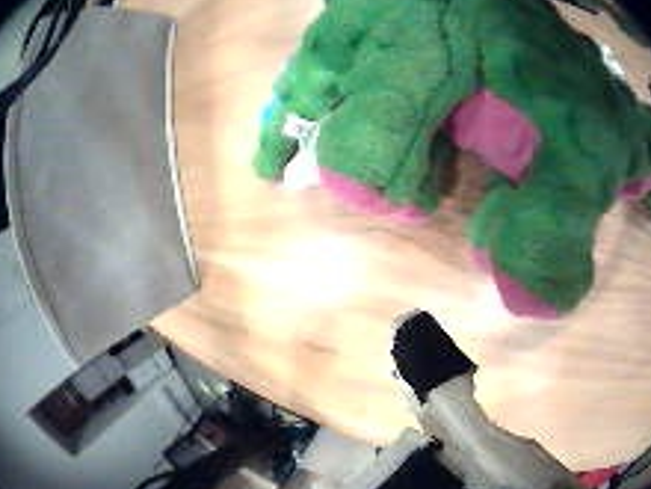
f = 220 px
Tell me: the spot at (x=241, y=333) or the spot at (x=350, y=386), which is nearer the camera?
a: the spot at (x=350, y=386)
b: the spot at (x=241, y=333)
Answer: a
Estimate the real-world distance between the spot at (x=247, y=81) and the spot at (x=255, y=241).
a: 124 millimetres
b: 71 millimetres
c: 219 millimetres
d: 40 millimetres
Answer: a
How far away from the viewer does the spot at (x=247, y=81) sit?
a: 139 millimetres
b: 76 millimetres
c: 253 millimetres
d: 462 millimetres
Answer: a
